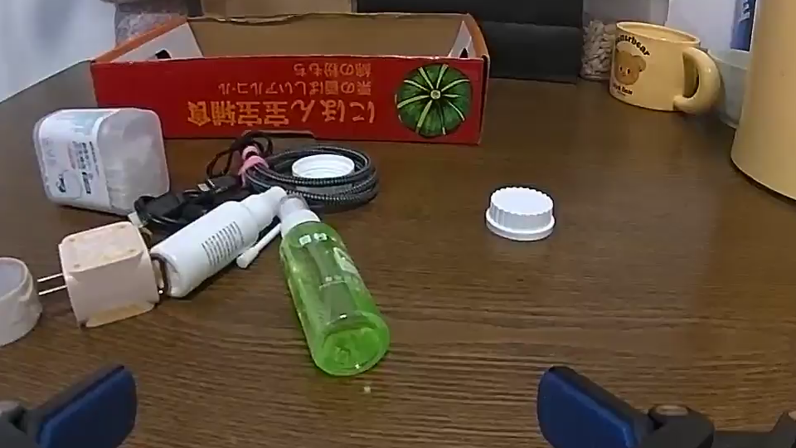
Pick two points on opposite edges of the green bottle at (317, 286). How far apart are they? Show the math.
Real size: about 3.1 cm
Edge pixels: (291, 296), (358, 272)
Size in pixels = sqrt((358 - 291)^2 + (296 - 272)^2) = 71 px
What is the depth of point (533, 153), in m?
0.463
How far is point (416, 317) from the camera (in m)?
0.287
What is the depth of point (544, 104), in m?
0.585
